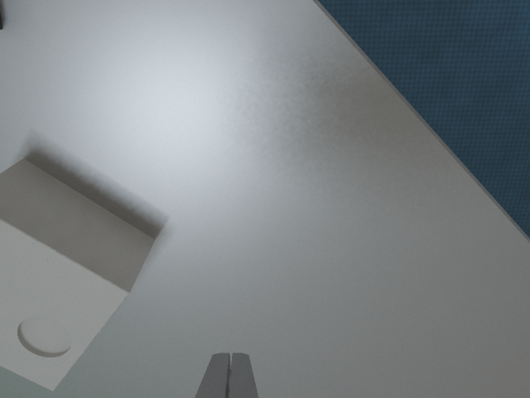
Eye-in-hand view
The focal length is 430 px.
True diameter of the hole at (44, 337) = 3.1 cm
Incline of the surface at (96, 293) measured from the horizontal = 0°
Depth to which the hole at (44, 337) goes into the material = 0.3 cm
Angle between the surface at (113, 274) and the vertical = 0°
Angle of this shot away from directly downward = 25°
